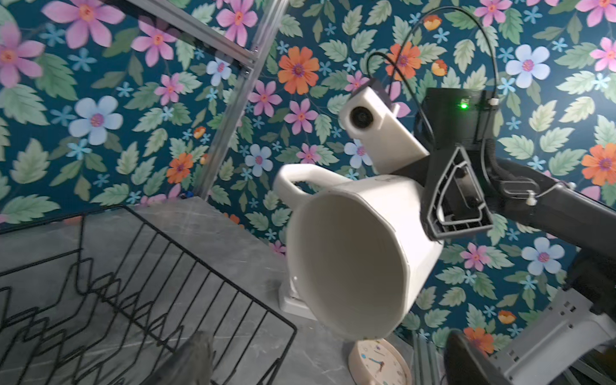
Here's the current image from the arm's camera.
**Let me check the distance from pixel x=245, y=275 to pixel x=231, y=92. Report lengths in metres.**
The distance is about 0.465 metres.

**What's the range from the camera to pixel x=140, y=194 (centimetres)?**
Somewhere near 71.5 centimetres.

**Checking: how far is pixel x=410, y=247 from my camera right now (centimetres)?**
It's 14.9 centimetres away.

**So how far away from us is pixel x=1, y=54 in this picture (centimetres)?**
I'd say 38.7 centimetres.

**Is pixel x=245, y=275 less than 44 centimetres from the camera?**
no

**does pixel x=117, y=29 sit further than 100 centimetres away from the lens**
no

